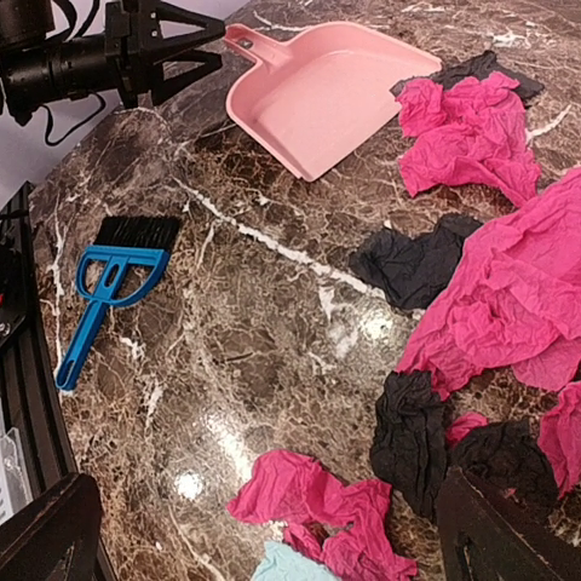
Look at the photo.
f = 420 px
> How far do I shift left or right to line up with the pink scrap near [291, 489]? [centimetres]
Right 1 centimeter.
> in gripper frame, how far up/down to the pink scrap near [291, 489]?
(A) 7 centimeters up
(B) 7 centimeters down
(B)
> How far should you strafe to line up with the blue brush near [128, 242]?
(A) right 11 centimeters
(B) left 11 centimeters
(B)
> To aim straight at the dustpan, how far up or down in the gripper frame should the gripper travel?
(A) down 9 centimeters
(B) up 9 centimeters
(B)
